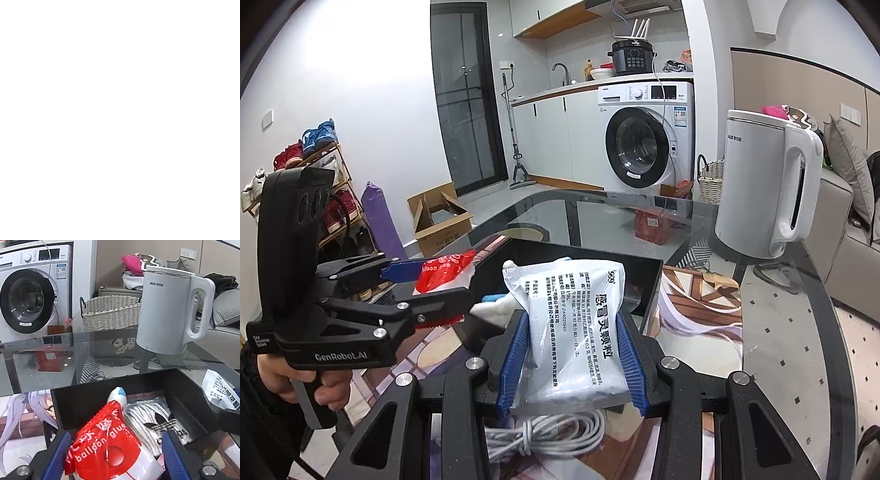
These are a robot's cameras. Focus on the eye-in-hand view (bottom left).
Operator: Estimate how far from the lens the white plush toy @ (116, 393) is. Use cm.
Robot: The depth is 22 centimeters.
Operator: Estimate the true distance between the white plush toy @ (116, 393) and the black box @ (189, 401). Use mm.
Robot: Just about 104 millimeters.
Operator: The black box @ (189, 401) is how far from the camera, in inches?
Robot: Maybe 10 inches.
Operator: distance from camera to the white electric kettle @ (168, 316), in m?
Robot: Depth: 0.45 meters.
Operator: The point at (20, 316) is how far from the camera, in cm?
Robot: 126 centimeters or so.
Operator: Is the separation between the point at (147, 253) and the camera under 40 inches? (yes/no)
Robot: no
